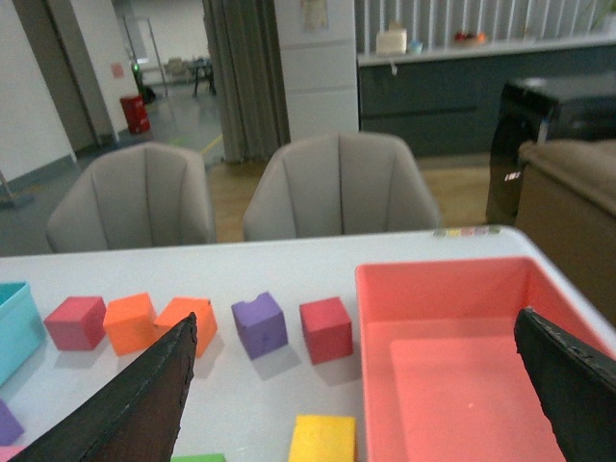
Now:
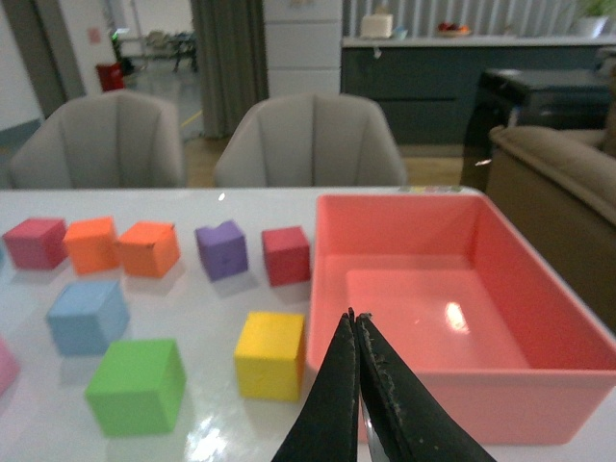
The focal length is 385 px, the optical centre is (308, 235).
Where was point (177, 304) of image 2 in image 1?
[220, 389]
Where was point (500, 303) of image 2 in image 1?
hidden
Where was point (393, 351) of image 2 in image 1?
on the gripper
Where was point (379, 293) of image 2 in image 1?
[427, 368]
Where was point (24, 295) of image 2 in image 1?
[69, 383]
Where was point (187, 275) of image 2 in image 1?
[226, 352]
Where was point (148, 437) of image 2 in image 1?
out of view
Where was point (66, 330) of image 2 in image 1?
hidden
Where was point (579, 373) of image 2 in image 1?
out of view
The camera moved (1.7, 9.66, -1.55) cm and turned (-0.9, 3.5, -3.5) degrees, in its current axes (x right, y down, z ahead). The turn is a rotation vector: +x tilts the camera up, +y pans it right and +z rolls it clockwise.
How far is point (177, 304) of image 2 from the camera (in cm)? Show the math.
Same point in image 1: (220, 389)
Lens distortion: small
With the camera's turn undone = (220, 389) rotated by (0.9, -3.5, 3.5) degrees = (186, 378)
Disparity in y = 378 - 304 = 74 px
Pixels from centre = 378 - 235 = 143 px
Depth = (focal length × move down - pixels from centre × move ahead) / disparity = (385 × 9.66 - 143 × (-1.55)) / 74 = (3719.1 - (-221.65)) / 74 = 3940.75 / 74 = 53.3 cm
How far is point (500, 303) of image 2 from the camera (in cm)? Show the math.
Same point in image 1: hidden, so can't triangulate
Depth by eye ≈ 48.4 cm
